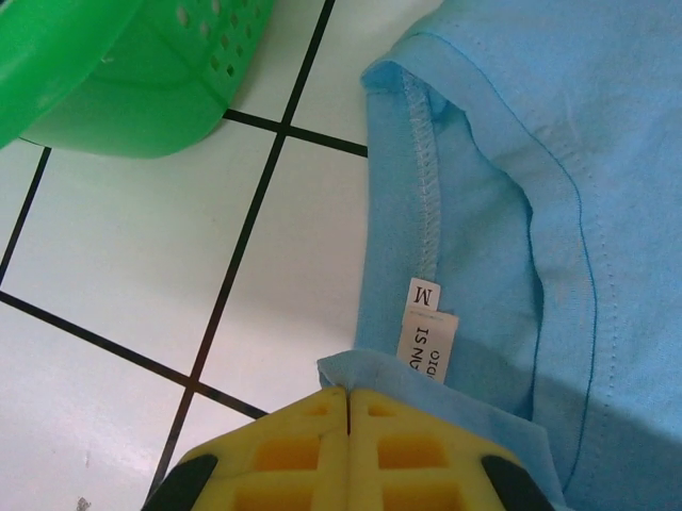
Pick the farther one: point x=76, y=155 or point x=295, y=296.
Answer: Out of point x=76, y=155 and point x=295, y=296, the one further from the camera is point x=76, y=155.
Pick the farther one: point x=123, y=424 or the light blue t-shirt located at x=597, y=160.
Answer: Out of point x=123, y=424 and the light blue t-shirt located at x=597, y=160, the one further from the camera is point x=123, y=424.
Pick the farther one: point x=151, y=45 or point x=377, y=330.
Answer: Out of point x=151, y=45 and point x=377, y=330, the one further from the camera is point x=377, y=330.
Pick the farther one: point x=53, y=265 or point x=674, y=230.
Answer: Out of point x=53, y=265 and point x=674, y=230, the one further from the camera is point x=53, y=265.
Range to the neck label located at x=426, y=339?
Answer: The scene depth at the neck label located at x=426, y=339 is 137 millimeters.
Please give distance of the neck label located at x=426, y=339 from point x=674, y=230.
Answer: The actual distance between the neck label located at x=426, y=339 and point x=674, y=230 is close to 81 millimeters.
